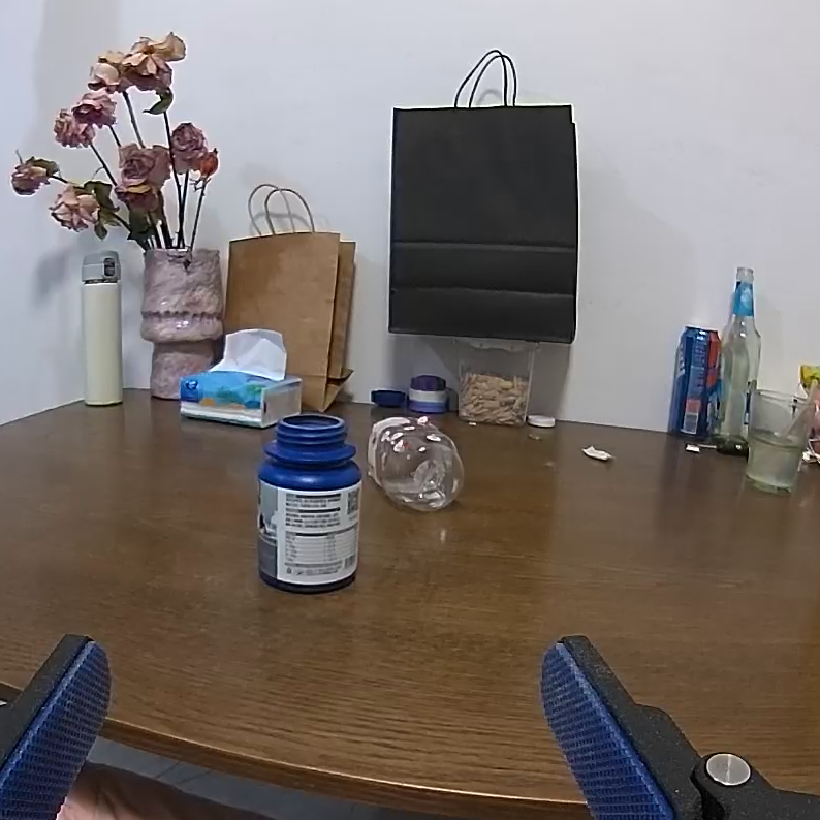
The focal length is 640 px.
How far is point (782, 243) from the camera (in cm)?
75.5
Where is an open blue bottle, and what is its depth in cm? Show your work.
Position in the image: (310, 504)
Opposite edges: (309, 414), (309, 593)
Size in pixels = 593 - 414 = 179 px
Physical size ~ 10.7 cm
Depth = focal length * physical size / size in pixels = 640 * 10.7 / 179 = 38.3 cm
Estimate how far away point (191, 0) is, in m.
0.90
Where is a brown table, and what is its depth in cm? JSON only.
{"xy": [542, 591], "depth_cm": 38.4}
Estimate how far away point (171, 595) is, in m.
0.37
